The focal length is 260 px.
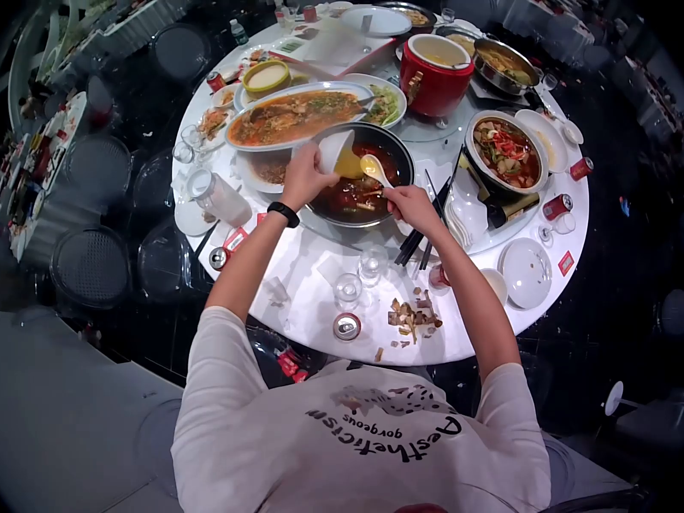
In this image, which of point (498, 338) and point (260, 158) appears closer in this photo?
point (498, 338)

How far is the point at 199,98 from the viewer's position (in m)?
0.882

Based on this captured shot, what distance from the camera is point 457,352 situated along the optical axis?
2.167 ft

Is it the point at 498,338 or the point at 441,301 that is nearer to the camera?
the point at 498,338

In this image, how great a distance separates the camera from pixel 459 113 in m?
0.780

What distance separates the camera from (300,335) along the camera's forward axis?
2.244ft

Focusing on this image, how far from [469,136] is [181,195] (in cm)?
88.9

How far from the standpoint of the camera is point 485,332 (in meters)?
0.335

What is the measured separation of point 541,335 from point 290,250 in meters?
1.710

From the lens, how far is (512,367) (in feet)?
0.912

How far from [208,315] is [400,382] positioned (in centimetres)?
34.4

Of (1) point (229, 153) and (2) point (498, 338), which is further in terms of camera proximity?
(1) point (229, 153)

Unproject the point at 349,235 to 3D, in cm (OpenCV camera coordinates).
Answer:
(2.1, -5.8, 71.5)

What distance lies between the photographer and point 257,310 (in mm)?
704

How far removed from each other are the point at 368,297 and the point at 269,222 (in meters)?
0.384

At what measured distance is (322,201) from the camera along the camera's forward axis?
60.5cm

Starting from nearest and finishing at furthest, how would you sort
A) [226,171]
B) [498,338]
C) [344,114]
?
[498,338], [344,114], [226,171]

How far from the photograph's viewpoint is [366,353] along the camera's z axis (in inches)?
26.34

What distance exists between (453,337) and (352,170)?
51.7cm

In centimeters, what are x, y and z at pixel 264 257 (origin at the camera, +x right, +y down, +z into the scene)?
(-12.3, 0.1, 40.4)

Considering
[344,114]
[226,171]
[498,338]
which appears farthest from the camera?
[226,171]

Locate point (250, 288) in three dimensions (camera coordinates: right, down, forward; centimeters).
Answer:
(-14.0, 4.9, 38.6)

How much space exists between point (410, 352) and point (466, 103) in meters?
0.911
